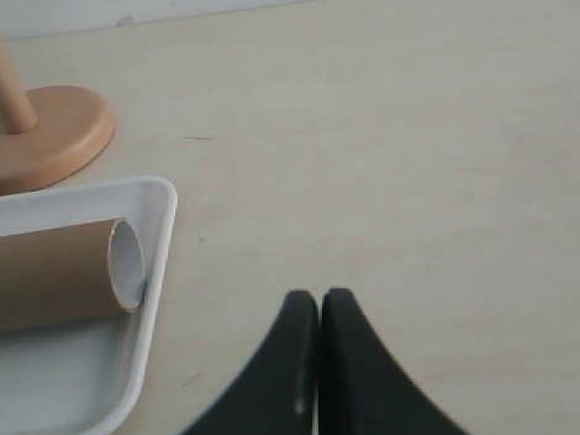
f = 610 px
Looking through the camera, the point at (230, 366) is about 318mm away.
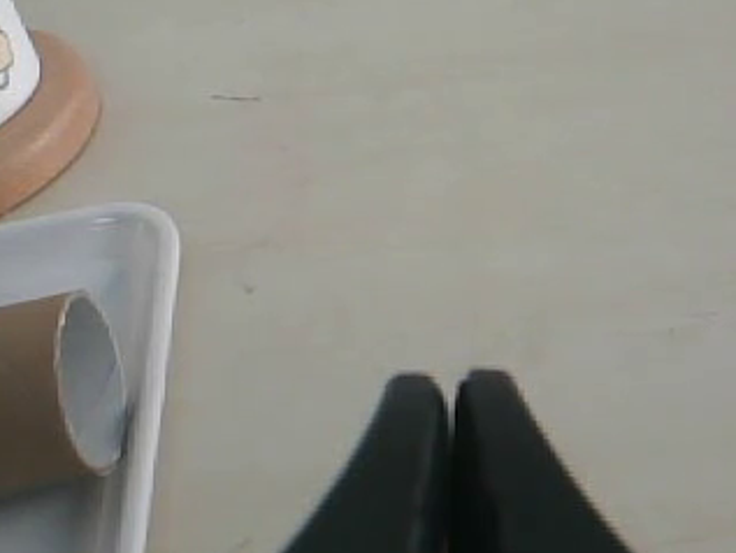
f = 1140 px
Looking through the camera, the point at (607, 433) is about 320mm away.
